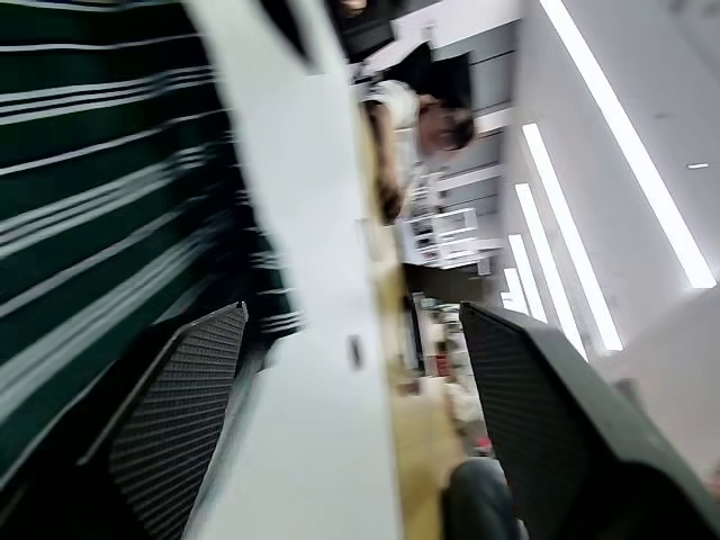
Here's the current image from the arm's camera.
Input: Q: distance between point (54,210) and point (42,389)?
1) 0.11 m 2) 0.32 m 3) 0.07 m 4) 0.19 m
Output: 3
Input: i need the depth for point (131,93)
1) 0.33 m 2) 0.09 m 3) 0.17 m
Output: 3
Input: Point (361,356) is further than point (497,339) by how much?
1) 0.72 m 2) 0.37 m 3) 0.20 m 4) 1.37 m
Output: 2
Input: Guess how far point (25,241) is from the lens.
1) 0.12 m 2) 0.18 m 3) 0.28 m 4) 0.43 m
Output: 1
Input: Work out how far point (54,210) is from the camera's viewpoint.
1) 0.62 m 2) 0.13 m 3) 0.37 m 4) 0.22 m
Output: 2
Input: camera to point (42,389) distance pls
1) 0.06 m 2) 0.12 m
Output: 2
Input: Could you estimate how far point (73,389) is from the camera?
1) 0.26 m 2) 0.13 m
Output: 2
